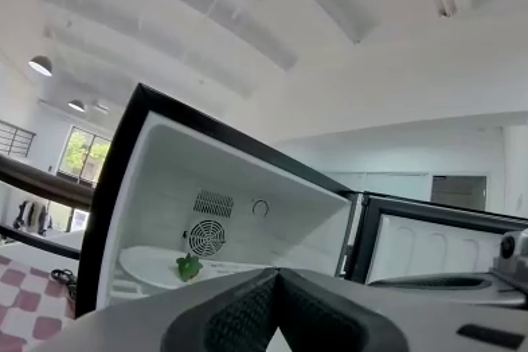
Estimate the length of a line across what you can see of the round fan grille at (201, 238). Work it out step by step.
True size ≈ 7.4 cm
Edges: (188, 238), (223, 238)
Apparent size = 223 - 188 = 35 px
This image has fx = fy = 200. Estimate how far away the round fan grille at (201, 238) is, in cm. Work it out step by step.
Distance from the camera = focal length × true size / apparent size = 200 × 7.4 / 35 = 42.3 cm
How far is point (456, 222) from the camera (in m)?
0.275
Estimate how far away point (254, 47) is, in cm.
304.6
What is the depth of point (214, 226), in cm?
41.4
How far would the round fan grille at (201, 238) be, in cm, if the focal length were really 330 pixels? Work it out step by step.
Distance from the camera = focal length × true size / apparent size = 330 × 7.4 / 35 = 69.8 cm
